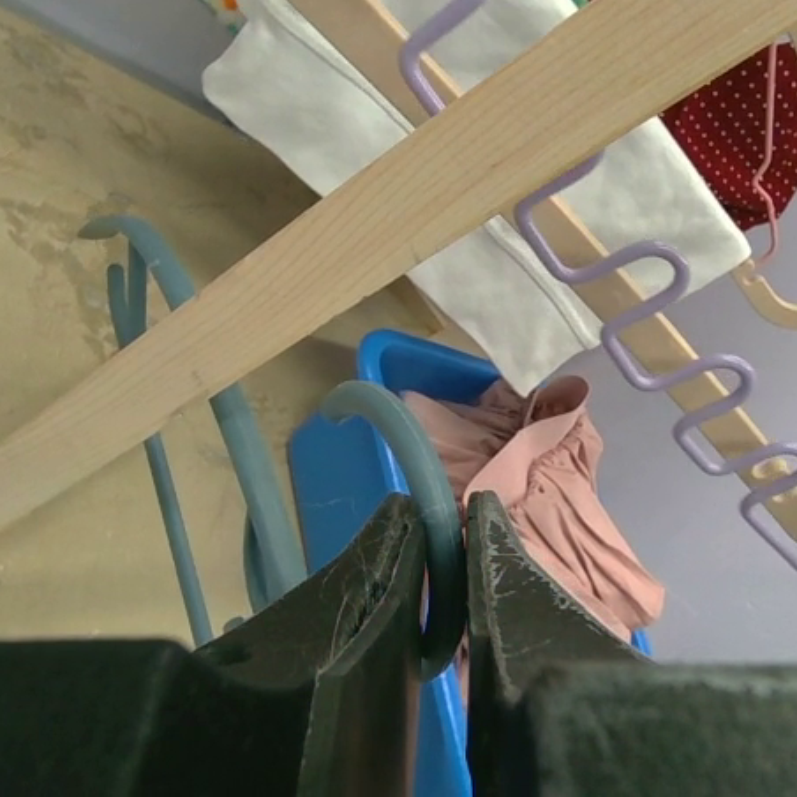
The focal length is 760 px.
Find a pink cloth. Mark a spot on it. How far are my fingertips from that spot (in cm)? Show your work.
Where the fingertips would meet: pixel (447, 509), depth: about 14.8 cm
Pink cloth: pixel (515, 445), depth: about 56.1 cm
Ahead = object depth - fingertip depth = 56.1 - 14.8 = 41.3 cm
Right of the fingertips: about 2.9 cm
Down from the fingertips: about 2.2 cm
Straight-line distance = sqrt(ahead^2 + right^2 + down^2) = sqrt(41.3^2 + 2.9^2 + 2.2^2) = 41.5 cm
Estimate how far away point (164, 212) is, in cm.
60.5
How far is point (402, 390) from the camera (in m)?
0.598
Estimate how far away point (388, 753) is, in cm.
6.9
